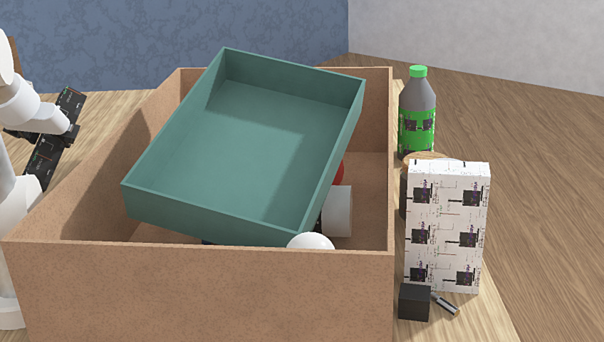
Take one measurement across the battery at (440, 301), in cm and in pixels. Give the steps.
Actual span ~ 4.2 cm
Edge pixels: (431, 295), (458, 314)
Span in the image = sqrt((458 - 431)**2 + (314 - 295)**2) = 33 px
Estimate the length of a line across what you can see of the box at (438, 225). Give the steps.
Actual span ~ 9.3 cm
Edge pixels: (406, 223), (484, 228)
Span in the image = sqrt((484 - 406)**2 + (228 - 223)**2) = 78 px
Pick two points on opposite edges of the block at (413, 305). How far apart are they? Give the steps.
Actual span ~ 4.3 cm
Edge pixels: (412, 320), (416, 284)
Span in the image = sqrt((416 - 412)**2 + (320 - 284)**2) = 36 px
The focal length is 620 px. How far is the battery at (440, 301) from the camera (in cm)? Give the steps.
Depth = focal length * actual span / span in the image = 620 * 4.2 / 33 = 78.9 cm
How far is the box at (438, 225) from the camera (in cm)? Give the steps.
Depth = focal length * actual span / span in the image = 620 * 9.3 / 78 = 73.9 cm
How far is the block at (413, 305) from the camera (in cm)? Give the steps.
Depth = focal length * actual span / span in the image = 620 * 4.3 / 36 = 74.1 cm
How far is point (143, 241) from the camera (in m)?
0.932
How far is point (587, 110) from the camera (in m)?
3.585
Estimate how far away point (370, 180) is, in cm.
107.9
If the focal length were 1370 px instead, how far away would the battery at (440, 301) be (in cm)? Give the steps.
Depth = focal length * actual span / span in the image = 1370 * 4.2 / 33 = 174.4 cm
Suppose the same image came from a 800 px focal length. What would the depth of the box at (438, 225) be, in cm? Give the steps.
Depth = focal length * actual span / span in the image = 800 * 9.3 / 78 = 95.4 cm
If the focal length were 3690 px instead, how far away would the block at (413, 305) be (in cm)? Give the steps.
Depth = focal length * actual span / span in the image = 3690 * 4.3 / 36 = 440.8 cm
